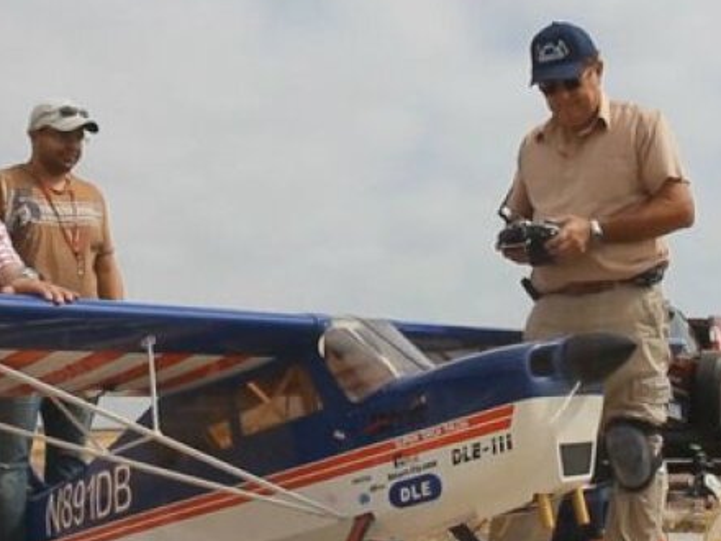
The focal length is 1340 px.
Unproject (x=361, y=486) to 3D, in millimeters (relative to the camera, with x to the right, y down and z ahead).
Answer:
(2, 744, 4634)

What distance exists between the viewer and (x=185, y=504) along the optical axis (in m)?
5.25

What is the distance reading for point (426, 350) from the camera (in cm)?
618

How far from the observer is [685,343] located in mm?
11968

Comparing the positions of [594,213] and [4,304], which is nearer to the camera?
[4,304]

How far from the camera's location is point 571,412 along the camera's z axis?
14.1 ft

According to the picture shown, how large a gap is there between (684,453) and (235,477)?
25.9ft

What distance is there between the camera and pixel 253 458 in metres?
5.03

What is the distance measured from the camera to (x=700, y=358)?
445 inches

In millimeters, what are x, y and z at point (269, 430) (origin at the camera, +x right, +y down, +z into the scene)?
(-341, 599, 5019)

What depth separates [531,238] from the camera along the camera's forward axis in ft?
17.0

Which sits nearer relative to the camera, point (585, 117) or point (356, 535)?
point (356, 535)

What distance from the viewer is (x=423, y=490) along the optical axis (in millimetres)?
4452

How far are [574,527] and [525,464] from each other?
2658 mm

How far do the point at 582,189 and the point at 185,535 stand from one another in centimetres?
211

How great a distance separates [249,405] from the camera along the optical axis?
16.9ft

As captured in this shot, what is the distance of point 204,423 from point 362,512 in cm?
96

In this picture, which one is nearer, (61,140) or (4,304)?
(4,304)

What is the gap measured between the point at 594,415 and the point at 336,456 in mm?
932

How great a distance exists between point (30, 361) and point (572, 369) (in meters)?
1.94

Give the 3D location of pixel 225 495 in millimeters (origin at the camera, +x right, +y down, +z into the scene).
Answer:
(-517, 862, 5117)
